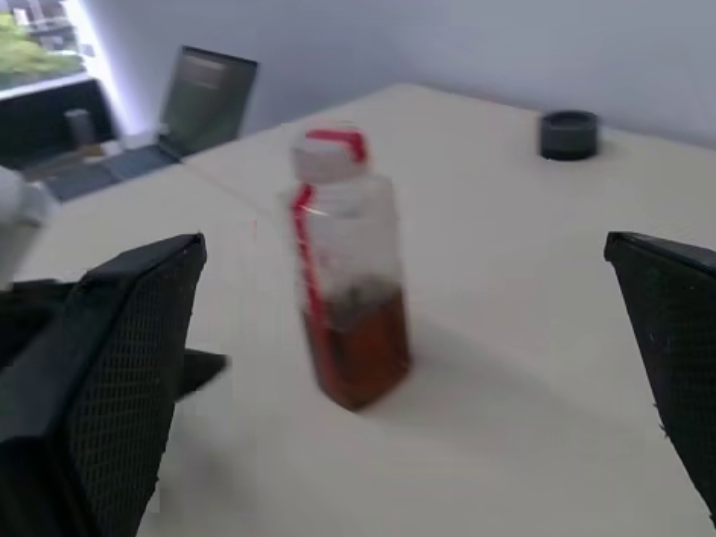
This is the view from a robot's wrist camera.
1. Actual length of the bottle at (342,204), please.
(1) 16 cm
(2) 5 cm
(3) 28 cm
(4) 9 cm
1
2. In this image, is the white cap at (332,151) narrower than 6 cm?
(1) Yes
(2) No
1
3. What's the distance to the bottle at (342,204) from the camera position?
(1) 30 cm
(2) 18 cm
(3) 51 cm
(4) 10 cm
1
